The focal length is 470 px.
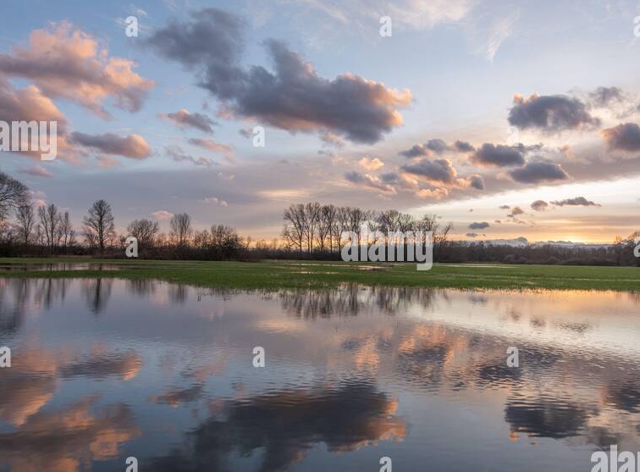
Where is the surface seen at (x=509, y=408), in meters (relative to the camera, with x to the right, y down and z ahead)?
(3.44, 3.15, 7.89)

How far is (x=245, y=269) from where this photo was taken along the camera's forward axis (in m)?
66.7

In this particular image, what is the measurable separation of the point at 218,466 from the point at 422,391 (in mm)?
4634

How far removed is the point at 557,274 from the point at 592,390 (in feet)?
213

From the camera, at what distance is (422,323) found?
730 inches

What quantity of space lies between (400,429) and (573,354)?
26.3ft

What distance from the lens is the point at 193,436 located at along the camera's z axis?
704 centimetres

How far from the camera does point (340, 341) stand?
48.6 feet

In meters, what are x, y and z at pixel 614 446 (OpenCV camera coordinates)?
(4.30, 3.07, 6.08)

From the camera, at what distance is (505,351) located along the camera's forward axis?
1292 centimetres

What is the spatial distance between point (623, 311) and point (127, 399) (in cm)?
2394

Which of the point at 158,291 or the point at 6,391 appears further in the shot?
the point at 158,291

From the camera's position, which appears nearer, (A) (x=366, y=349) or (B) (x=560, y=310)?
(A) (x=366, y=349)

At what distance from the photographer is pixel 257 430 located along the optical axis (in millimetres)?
7235

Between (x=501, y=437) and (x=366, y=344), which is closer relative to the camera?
(x=501, y=437)

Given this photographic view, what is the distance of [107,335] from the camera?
53.0 feet

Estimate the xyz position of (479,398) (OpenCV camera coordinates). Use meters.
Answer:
(3.10, 3.16, 8.51)

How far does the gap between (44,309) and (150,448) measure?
1885cm

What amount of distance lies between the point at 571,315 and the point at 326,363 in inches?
597

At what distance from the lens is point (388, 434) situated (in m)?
6.89

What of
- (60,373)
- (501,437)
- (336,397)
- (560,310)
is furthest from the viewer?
(560,310)

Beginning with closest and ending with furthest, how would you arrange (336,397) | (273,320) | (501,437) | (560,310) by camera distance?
(501,437), (336,397), (273,320), (560,310)

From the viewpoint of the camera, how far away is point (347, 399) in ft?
28.6
